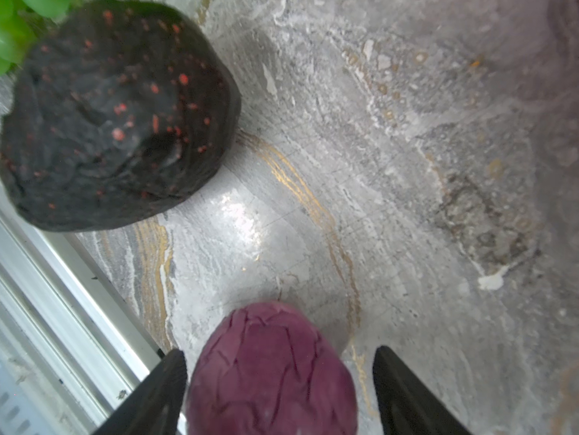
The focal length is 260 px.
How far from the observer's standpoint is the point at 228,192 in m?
0.113

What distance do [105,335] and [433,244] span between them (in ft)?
0.570

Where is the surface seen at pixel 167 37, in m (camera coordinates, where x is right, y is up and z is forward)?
(-0.030, 0.041, 0.061)

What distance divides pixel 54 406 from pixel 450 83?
261 millimetres

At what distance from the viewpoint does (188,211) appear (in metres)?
0.118

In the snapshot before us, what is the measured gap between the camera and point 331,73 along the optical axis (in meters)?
0.098

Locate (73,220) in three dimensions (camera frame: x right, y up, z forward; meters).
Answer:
(-0.072, -0.001, 0.082)

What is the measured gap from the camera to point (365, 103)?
3.85 inches

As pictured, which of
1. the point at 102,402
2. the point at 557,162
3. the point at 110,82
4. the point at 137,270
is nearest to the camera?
the point at 110,82

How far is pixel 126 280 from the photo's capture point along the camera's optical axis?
0.131 meters

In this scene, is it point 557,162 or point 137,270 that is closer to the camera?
point 557,162

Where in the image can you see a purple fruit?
(271, 383)

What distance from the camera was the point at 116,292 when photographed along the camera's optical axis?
13.7 cm

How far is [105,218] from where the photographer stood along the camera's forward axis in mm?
81

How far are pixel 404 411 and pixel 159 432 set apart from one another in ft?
0.231

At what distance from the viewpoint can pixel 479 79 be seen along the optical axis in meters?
0.090

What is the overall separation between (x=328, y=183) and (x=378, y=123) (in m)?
0.028
